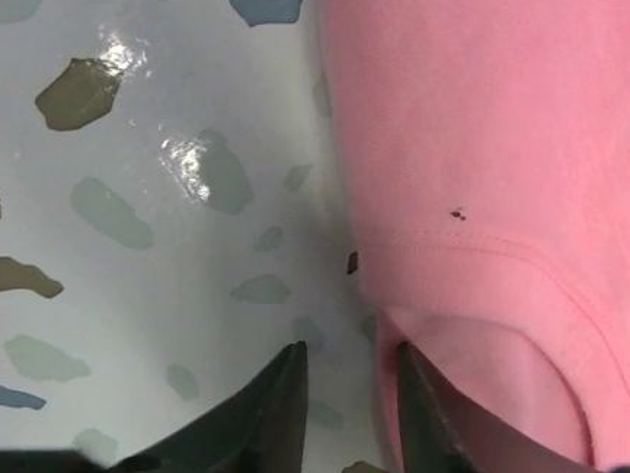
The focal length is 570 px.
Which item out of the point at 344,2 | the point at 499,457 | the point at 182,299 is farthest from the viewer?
the point at 182,299

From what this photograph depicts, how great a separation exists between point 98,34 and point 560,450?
0.159 meters

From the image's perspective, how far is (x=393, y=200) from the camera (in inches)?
5.31

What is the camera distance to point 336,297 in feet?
0.482

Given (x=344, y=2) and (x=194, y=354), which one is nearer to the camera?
(x=344, y=2)

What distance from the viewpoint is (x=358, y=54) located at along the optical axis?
0.127 metres

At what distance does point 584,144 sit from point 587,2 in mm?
31

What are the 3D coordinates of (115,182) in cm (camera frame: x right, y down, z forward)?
(-4.6, -1.2, 13.7)

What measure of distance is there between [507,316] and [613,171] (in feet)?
0.145

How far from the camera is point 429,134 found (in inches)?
5.18

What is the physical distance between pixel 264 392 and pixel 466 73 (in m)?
0.082

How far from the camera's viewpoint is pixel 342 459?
0.528ft

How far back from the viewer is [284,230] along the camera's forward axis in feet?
0.464

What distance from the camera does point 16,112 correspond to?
13.2cm

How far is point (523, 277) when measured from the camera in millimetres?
140

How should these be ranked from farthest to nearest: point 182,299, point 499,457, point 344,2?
1. point 182,299
2. point 344,2
3. point 499,457

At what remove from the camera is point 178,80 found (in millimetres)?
131

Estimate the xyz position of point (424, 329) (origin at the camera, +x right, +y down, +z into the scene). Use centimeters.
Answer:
(2.8, 2.4, 14.3)

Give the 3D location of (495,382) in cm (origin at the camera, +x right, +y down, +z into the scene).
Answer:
(4.8, 3.9, 14.7)

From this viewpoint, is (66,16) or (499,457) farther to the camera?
(66,16)

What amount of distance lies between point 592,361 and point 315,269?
81 mm

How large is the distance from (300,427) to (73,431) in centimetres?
7.1
